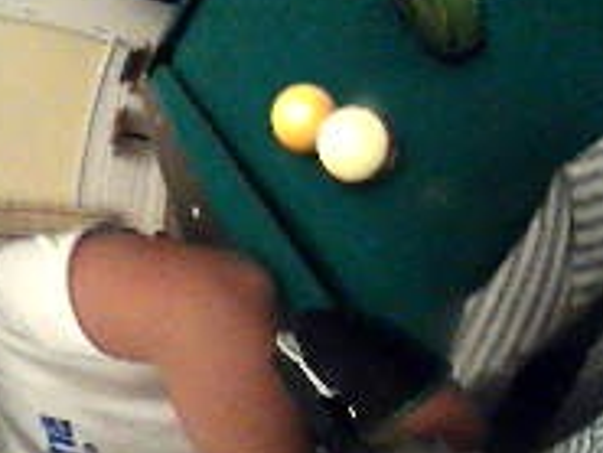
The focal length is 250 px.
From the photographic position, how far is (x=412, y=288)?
16.5 cm

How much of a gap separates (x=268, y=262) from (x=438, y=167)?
0.150 metres

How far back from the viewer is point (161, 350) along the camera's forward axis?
0.515 feet

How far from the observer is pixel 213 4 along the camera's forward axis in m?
0.411

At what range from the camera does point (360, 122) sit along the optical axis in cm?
15.0

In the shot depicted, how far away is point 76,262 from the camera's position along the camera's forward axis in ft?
0.563

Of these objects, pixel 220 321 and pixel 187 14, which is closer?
pixel 220 321

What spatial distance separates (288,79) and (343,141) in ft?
0.483

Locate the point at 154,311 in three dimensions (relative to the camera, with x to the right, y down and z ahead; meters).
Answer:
(-0.103, 0.062, 0.157)

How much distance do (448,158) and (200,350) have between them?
20.9 centimetres

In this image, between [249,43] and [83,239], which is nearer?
[83,239]

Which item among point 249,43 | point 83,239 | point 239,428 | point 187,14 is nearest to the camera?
point 239,428

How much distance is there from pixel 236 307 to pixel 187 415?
0.297ft

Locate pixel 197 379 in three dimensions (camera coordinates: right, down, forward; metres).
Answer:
(-0.068, 0.105, 0.146)

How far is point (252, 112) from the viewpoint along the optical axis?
283 mm

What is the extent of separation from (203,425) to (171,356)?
0.177 feet

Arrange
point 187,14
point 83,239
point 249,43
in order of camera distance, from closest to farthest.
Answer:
1. point 83,239
2. point 249,43
3. point 187,14

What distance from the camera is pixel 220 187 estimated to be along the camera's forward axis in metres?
0.260

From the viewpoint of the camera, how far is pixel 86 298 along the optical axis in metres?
0.160

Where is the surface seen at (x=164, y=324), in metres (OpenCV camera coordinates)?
(-0.094, 0.070, 0.155)

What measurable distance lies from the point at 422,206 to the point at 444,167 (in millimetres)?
31

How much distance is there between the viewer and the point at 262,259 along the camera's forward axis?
218 mm
